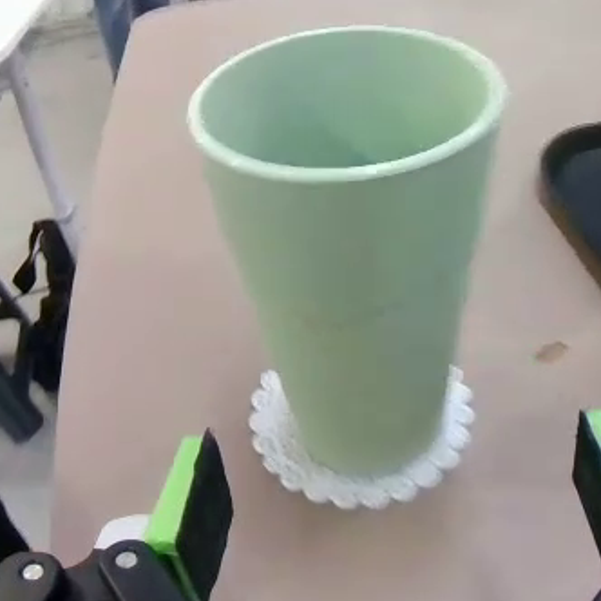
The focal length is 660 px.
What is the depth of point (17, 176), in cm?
211.1
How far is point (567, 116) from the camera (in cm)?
47.0
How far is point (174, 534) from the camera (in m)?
0.098
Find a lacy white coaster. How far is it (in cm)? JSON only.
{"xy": [274, 428], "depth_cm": 27.2}
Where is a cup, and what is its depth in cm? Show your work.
Pixel: (343, 138)
Opposite edges: (288, 400), (362, 27)
Apparent size = sqrt((362 - 288)**2 + (400 - 27)**2) = 380 px
Physical size ~ 13.5 cm
Distance = focal length * physical size / apparent size = 660 * 13.5 / 380 = 23.4 cm
